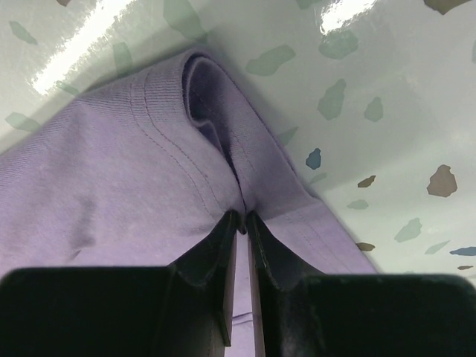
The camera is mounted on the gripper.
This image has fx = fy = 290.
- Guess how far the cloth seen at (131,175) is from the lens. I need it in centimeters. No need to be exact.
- Estimated at 13 cm.
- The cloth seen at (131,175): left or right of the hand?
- Left for the cloth seen at (131,175).
